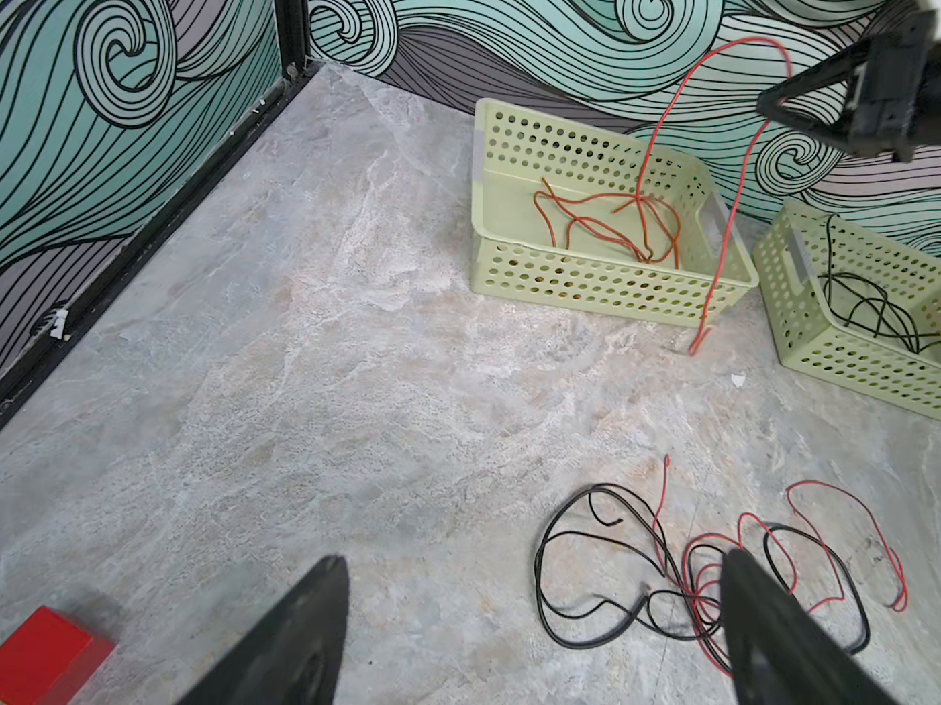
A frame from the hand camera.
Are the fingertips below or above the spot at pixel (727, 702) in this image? In the image, the fingertips are above the spot at pixel (727, 702).
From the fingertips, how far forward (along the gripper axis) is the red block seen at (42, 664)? Roughly 5.8 centimetres ahead of the tips.
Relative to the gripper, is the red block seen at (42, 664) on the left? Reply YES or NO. YES
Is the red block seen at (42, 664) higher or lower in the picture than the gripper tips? In the picture, the red block seen at (42, 664) appears lower than the gripper tips.
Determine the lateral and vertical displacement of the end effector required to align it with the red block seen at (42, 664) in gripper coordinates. You'd move 22.2 centimetres to the left and 13.7 centimetres down.
